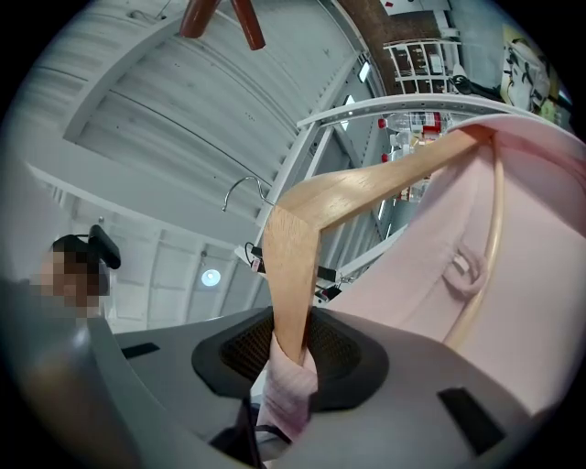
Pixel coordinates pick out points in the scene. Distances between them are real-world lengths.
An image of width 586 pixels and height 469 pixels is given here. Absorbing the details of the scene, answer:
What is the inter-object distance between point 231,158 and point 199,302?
4.11 metres

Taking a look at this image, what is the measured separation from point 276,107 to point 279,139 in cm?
39.5

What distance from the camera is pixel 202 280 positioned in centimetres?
331.4

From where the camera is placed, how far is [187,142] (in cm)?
83.0

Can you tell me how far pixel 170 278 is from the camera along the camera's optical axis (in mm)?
2743

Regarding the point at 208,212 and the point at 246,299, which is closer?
the point at 208,212

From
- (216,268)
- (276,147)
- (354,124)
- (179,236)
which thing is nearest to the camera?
(276,147)

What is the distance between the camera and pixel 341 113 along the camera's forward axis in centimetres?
36.0

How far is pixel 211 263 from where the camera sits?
3.50m

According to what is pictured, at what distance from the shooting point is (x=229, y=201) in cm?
123.0

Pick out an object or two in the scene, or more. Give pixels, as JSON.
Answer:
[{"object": "hanger", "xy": [316, 216]}, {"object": "hook", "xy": [252, 178]}, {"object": "garment", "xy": [476, 246]}]

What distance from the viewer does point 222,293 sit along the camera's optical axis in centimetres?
384.2

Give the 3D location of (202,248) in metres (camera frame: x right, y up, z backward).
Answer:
(-2.343, -0.317, -3.236)

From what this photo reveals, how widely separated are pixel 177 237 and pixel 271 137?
300.4 cm

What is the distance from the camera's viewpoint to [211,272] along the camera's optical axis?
345.7 centimetres

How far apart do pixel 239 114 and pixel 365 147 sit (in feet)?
10.26

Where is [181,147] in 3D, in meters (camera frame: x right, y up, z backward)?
(-0.886, 0.715, -0.814)

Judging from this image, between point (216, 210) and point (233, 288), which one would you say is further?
point (233, 288)
